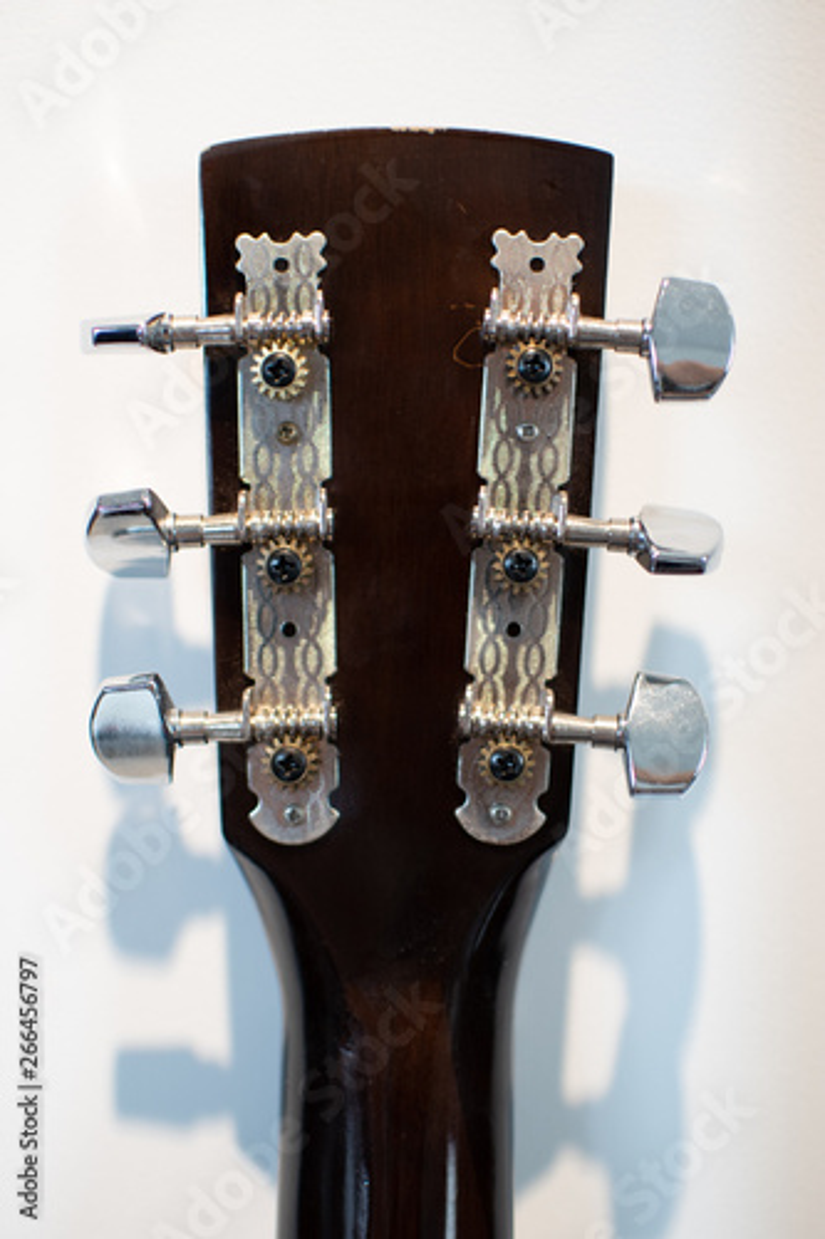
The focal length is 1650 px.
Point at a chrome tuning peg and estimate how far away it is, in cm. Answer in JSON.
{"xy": [657, 338], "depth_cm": 28.9}
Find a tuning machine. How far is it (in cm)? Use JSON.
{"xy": [261, 536], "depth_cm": 29.6}
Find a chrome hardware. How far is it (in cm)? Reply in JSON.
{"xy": [548, 526], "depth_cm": 29.4}
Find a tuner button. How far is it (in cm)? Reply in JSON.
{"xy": [689, 340], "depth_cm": 28.9}
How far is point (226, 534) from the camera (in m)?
0.297
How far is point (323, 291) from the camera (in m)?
0.296
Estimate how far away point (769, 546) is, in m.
0.378
